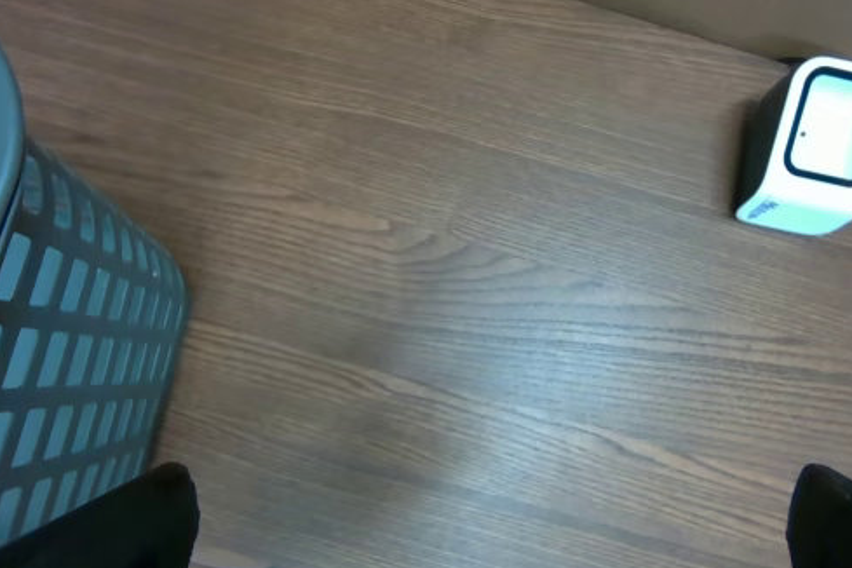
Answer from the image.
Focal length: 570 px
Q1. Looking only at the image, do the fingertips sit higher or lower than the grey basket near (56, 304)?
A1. lower

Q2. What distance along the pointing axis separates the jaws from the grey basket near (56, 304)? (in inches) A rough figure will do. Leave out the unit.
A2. 6

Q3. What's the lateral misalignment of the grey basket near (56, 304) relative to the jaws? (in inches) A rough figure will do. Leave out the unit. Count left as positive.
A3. 8

